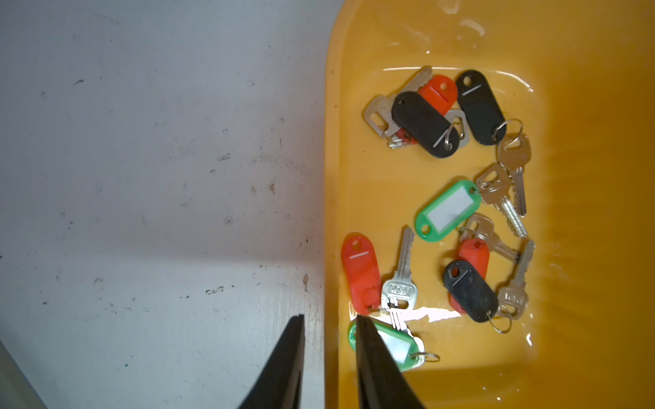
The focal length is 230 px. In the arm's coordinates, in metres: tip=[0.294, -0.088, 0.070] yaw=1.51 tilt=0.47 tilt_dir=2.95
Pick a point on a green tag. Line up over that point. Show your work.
Green tag: pixel (397, 347)
Where the gripper would land: (328, 330)
Gap right in the picture ~ 0.051 m
Gap up in the picture ~ -0.041 m
Picture right, in the arm's axes = (cos(yaw), sin(yaw)) = (cos(1.51), sin(1.51)) = (0.061, 0.998)
Picture up, in the arm's axes = (-sin(yaw), cos(yaw)) = (-0.998, 0.061)
Move = gap right * picture right + gap up * picture up = 0.051 * (0.061, 0.998) + (-0.041) * (-0.998, 0.061) = (0.044, 0.048) m
Goal = tip + move = (0.294, -0.088) + (0.044, 0.048) = (0.338, -0.040) m
Distance to move = sqrt(0.044**2 + 0.048**2) = 0.065 m
Already lined up (within 0.02 m)? 0.065 >= 0.02, so no
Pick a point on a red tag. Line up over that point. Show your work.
Red tag: pixel (360, 272)
Where the gripper would land: (328, 330)
Gap right in the picture ~ 0.025 m
Gap up in the picture ~ 0.008 m
Picture right, in the arm's axes = (cos(yaw), sin(yaw)) = (cos(1.51), sin(1.51)) = (0.061, 0.998)
Picture up, in the arm's axes = (-sin(yaw), cos(yaw)) = (-0.998, 0.061)
Move = gap right * picture right + gap up * picture up = 0.025 * (0.061, 0.998) + 0.008 * (-0.998, 0.061) = (-0.006, 0.025) m
Goal = tip + move = (0.294, -0.088) + (-0.006, 0.025) = (0.288, -0.063) m
Distance to move = sqrt((-0.006)**2 + 0.025**2) = 0.026 m
Already lined up (within 0.02 m)? 0.026 >= 0.02, so no
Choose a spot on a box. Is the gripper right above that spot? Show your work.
Box: pixel (332, 160)
Where the gripper would land: (328, 330)
Gap right in the picture ~ 0.002 m
Gap up in the picture ~ 0.065 m
Picture right, in the arm's axes = (cos(yaw), sin(yaw)) = (cos(1.51), sin(1.51)) = (0.061, 0.998)
Picture up, in the arm's axes = (-sin(yaw), cos(yaw)) = (-0.998, 0.061)
Move = gap right * picture right + gap up * picture up = 0.002 * (0.061, 0.998) + 0.065 * (-0.998, 0.061) = (-0.065, 0.006) m
Goal = tip + move = (0.294, -0.088) + (-0.065, 0.006) = (0.229, -0.082) m
Distance to move = sqrt((-0.065)**2 + 0.006**2) = 0.065 m
Lined up (within 0.02 m)? 0.065 >= 0.02, so no
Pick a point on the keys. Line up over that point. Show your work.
Keys: pixel (447, 208)
Where the gripper would land: (328, 330)
Gap right in the picture ~ 0.084 m
Gap up in the picture ~ 0.045 m
Picture right, in the arm's axes = (cos(yaw), sin(yaw)) = (cos(1.51), sin(1.51)) = (0.061, 0.998)
Picture up, in the arm's axes = (-sin(yaw), cos(yaw)) = (-0.998, 0.061)
Move = gap right * picture right + gap up * picture up = 0.084 * (0.061, 0.998) + 0.045 * (-0.998, 0.061) = (-0.040, 0.087) m
Goal = tip + move = (0.294, -0.088) + (-0.040, 0.087) = (0.254, -0.001) m
Distance to move = sqrt((-0.040)**2 + 0.087**2) = 0.096 m
Already lined up (within 0.02 m)? 0.096 >= 0.02, so no
